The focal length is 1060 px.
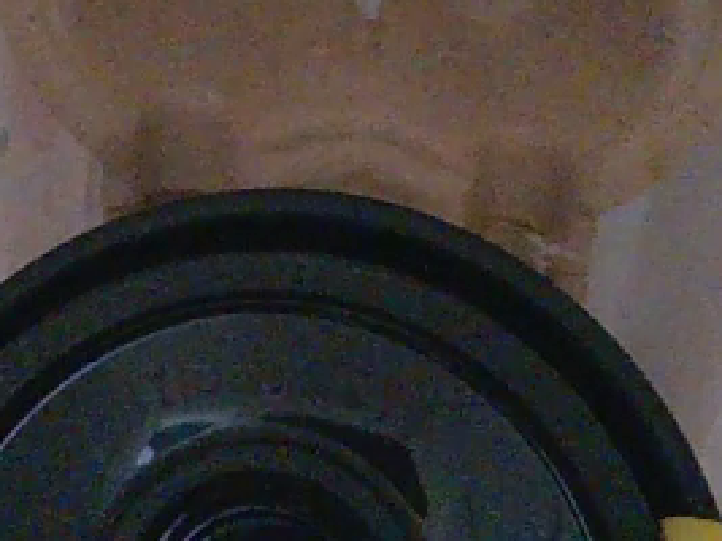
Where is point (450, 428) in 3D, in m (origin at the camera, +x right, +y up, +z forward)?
(0.008, -0.014, 0.096)

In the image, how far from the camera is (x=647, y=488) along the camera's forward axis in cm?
10.2

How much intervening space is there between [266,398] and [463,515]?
2.0 centimetres

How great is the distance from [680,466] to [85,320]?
56 mm

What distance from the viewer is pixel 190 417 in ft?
0.314

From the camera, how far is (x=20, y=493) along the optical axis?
9.5cm

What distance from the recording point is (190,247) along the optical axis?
0.100m

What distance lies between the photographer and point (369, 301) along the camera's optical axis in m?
0.097

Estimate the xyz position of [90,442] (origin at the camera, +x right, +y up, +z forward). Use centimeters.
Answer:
(-2.4, -1.5, 9.6)

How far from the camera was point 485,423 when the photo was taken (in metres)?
0.096

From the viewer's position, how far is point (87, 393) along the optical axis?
0.315ft

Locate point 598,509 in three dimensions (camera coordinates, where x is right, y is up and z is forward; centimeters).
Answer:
(2.0, -2.0, 9.5)

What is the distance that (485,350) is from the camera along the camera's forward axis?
9.7 centimetres

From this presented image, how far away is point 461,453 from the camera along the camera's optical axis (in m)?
0.096
